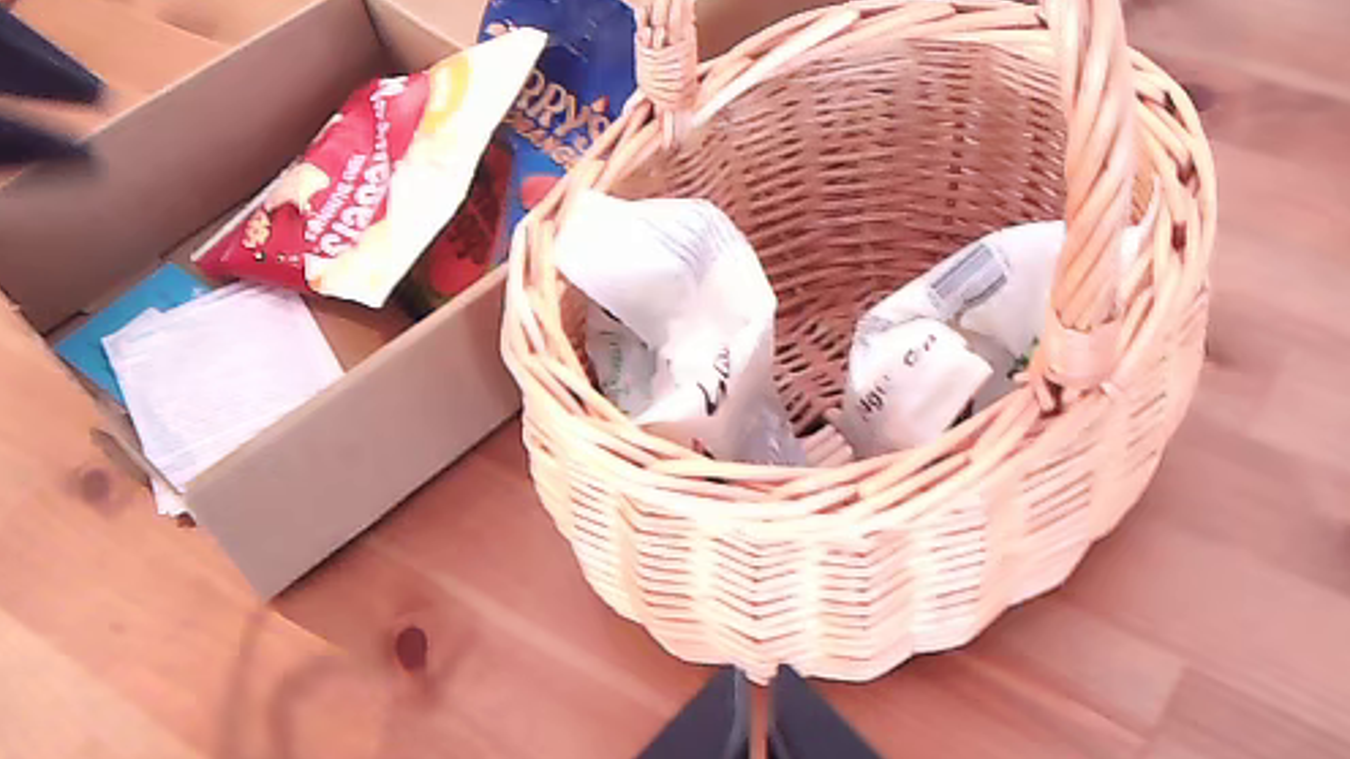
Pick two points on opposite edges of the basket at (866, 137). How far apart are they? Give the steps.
Actual size: about 19.7 cm
Opposite edges: (518, 232), (1212, 232)
Size in pixels = 1212 - 518 = 694 px
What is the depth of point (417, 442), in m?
0.444
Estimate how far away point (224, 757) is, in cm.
40.7
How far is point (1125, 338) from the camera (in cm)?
30.9
